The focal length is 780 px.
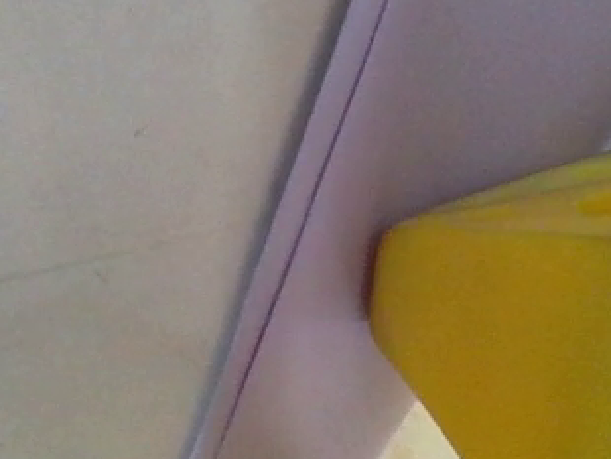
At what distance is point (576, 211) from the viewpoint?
7.8 cm

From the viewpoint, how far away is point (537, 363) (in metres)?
0.070

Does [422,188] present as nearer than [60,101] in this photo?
No

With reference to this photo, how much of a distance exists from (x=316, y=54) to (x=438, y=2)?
0.064ft

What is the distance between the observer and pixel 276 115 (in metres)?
0.080

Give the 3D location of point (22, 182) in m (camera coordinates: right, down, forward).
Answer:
(-0.023, -0.004, 0.065)

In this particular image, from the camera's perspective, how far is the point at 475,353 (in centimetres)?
7.7

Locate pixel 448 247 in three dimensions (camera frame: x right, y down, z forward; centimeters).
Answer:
(1.5, 0.2, 8.1)

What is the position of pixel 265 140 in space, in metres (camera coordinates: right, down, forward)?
(-0.004, -0.009, 0.080)

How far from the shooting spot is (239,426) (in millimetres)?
86

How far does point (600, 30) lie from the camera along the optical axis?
0.378 ft

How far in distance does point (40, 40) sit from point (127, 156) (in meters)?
0.012

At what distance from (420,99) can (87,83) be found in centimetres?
4.2

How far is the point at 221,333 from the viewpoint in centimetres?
8.2

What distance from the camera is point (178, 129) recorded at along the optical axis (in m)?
0.073

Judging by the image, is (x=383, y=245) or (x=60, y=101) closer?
(x=60, y=101)

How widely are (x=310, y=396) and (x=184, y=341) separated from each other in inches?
0.82

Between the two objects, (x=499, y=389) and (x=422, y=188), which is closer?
(x=499, y=389)

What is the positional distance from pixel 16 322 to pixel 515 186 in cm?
6.3

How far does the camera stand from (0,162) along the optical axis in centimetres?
6.3

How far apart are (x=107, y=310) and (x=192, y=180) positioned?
15mm
